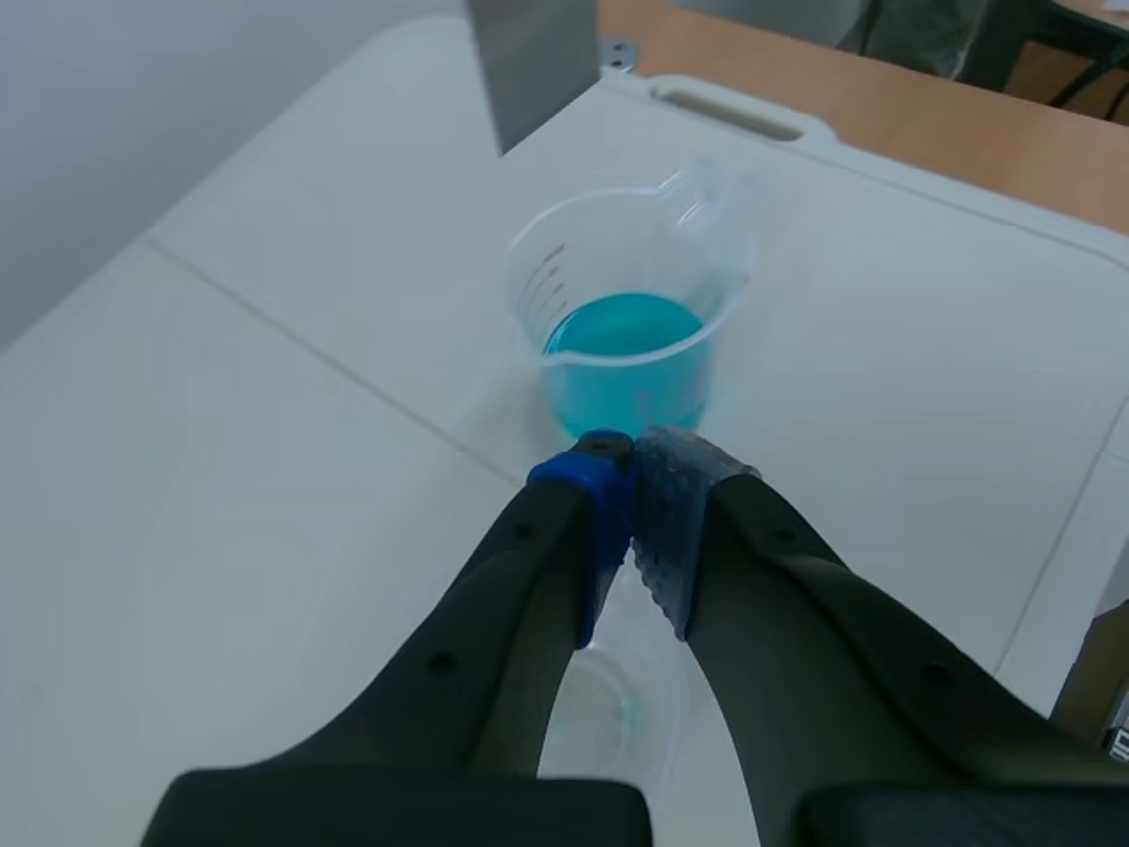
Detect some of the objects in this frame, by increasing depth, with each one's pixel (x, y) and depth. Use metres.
1. clear plastic cup: [620, 712]; 0.270 m
2. clear plastic measuring cup: [621, 299]; 0.335 m

